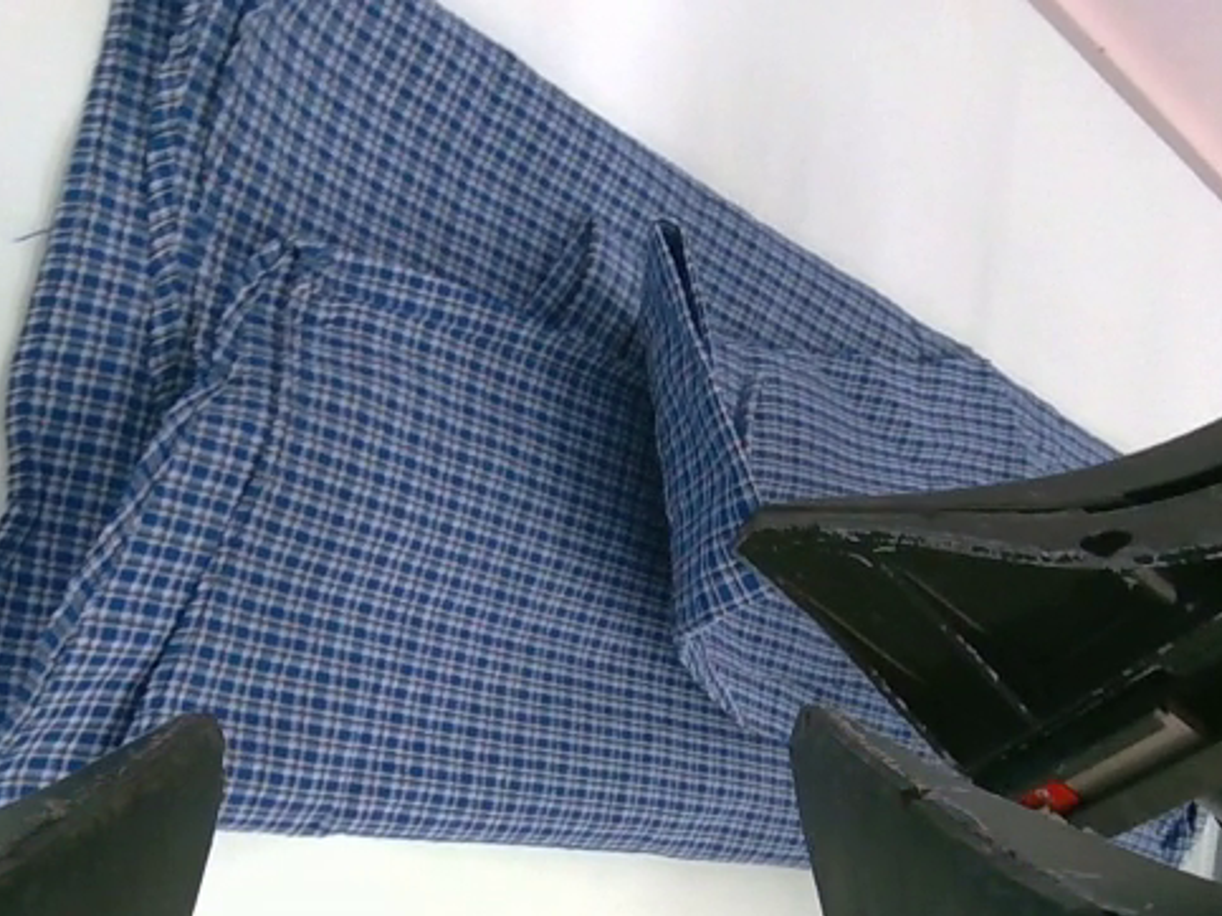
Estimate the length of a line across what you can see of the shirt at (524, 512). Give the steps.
Actual span ≈ 24.4 cm
Edges: (505, 840), (550, 85)
Apparent span = √((550 − 505)² + (840 − 85)²) = 756 px
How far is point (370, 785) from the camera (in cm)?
28.3
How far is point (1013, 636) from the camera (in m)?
0.228
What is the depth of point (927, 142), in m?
0.453
